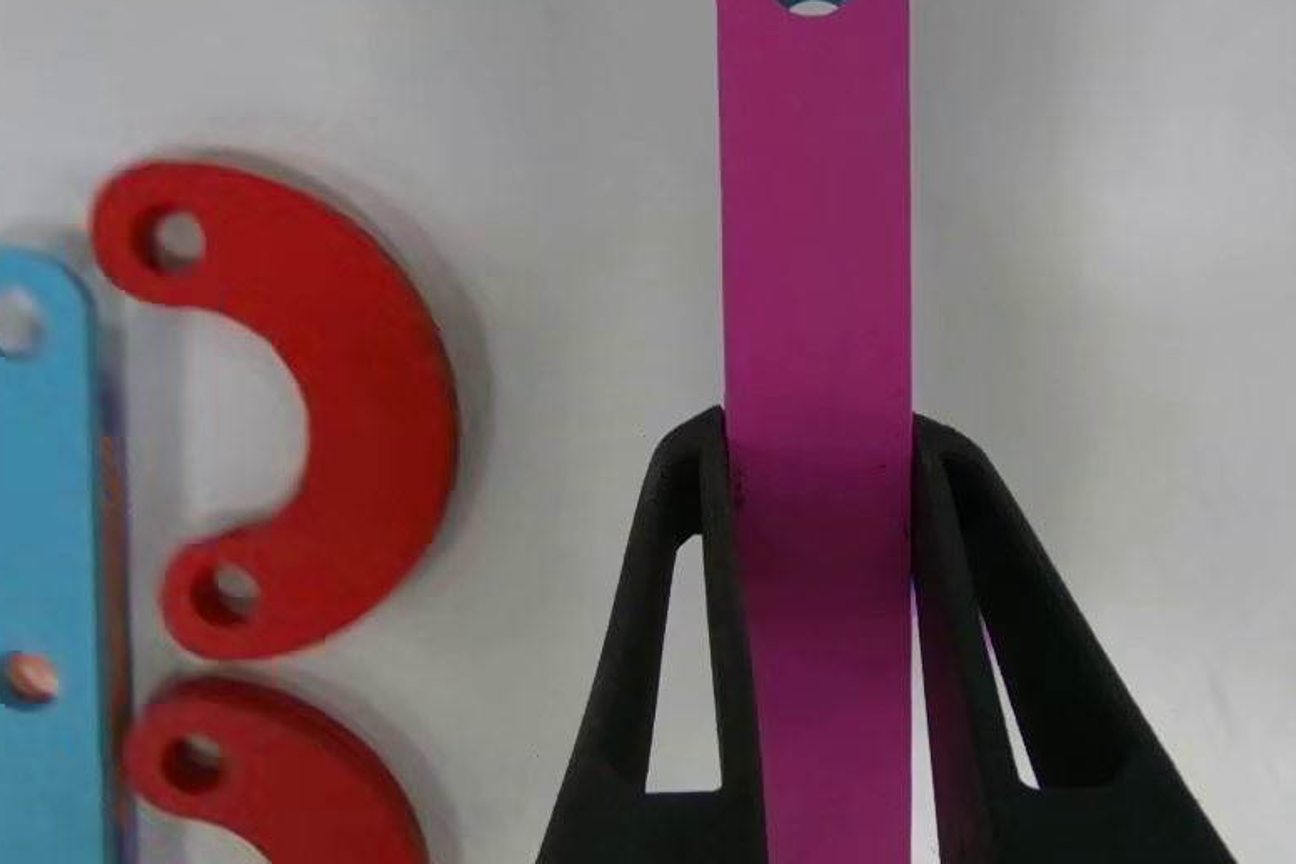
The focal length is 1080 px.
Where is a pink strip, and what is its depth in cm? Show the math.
Pixel: (816, 239)
Endpoints: (728, 441), (913, 439)
Size in the image = sqrt((913 - 728)^2 + (441 - 439)^2) = 185 px
Physical size ≈ 2.0 cm
Depth = focal length * physical size / size in the image = 1080 * 2.0 / 185 = 11.7 cm
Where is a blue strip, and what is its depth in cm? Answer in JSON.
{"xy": [27, 644], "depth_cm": 15.2}
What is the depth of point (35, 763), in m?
0.15
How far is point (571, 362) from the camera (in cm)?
16.0
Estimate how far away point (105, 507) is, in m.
0.15
